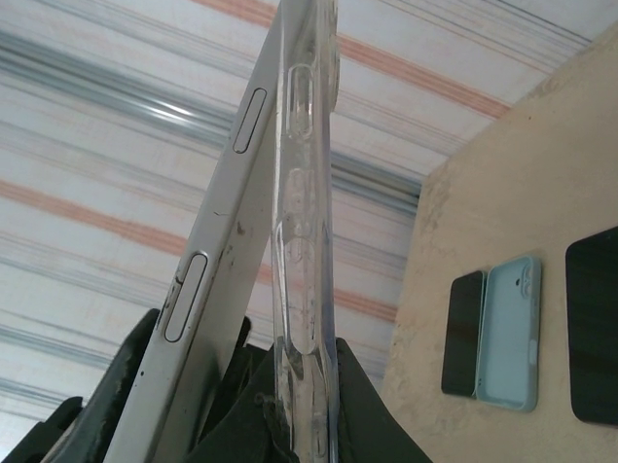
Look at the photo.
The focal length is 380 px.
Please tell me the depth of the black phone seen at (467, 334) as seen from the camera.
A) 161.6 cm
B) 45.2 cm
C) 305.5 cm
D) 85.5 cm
B
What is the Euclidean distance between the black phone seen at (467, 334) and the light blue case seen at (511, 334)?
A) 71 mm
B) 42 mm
A
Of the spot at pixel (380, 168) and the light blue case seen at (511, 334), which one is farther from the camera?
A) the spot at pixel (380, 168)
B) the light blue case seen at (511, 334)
A
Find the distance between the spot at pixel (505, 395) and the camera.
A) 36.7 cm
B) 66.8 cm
A
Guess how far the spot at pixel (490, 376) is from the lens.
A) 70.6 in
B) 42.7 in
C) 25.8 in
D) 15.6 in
D
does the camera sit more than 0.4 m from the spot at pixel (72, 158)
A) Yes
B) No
A
